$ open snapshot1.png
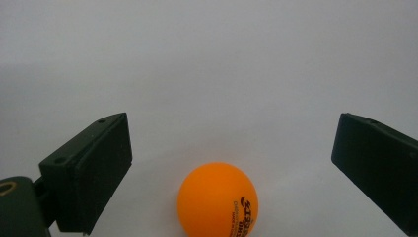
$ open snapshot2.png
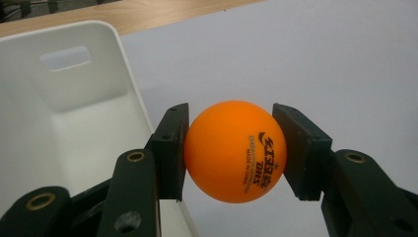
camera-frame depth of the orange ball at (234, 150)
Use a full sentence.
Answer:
Measured from the camera, the orange ball at (234, 150) is 7.9 cm away.
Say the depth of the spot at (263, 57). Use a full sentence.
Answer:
The camera's distance to the spot at (263, 57) comes out to 31.6 cm.
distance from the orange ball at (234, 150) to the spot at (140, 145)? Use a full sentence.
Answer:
The 3D distance between the orange ball at (234, 150) and the spot at (140, 145) comes to 17.6 cm.
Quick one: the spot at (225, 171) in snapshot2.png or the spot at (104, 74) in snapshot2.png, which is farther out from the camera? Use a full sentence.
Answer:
When the spot at (104, 74) in snapshot2.png and the spot at (225, 171) in snapshot2.png are compared by camera distance, the farther is the spot at (104, 74) in snapshot2.png.
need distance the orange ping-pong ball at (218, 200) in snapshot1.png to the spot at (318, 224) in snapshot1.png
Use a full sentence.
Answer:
Between the orange ping-pong ball at (218, 200) in snapshot1.png and the spot at (318, 224) in snapshot1.png, the distance is 7.9 cm.
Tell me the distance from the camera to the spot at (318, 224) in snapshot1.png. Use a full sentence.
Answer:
Along the camera's viewing axis, the spot at (318, 224) in snapshot1.png is 13.0 cm out.
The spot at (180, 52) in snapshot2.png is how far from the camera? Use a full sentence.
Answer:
The range from the camera to the spot at (180, 52) in snapshot2.png is 30.3 cm.
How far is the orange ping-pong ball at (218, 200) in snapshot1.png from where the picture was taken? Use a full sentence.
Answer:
The camera's distance to the orange ping-pong ball at (218, 200) in snapshot1.png comes out to 9.1 cm.
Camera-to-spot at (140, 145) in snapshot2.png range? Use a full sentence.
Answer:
The spot at (140, 145) in snapshot2.png appears at a camera distance of 23.4 cm.
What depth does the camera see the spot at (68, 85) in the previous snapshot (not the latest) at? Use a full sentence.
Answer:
From the lens, the spot at (68, 85) in the previous snapshot (not the latest) is about 15.0 cm away.
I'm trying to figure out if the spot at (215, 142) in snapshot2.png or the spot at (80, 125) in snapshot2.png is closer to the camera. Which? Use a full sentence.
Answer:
For the spot at (215, 142) in snapshot2.png versus the spot at (80, 125) in snapshot2.png, closer to the camera is the spot at (215, 142) in snapshot2.png.
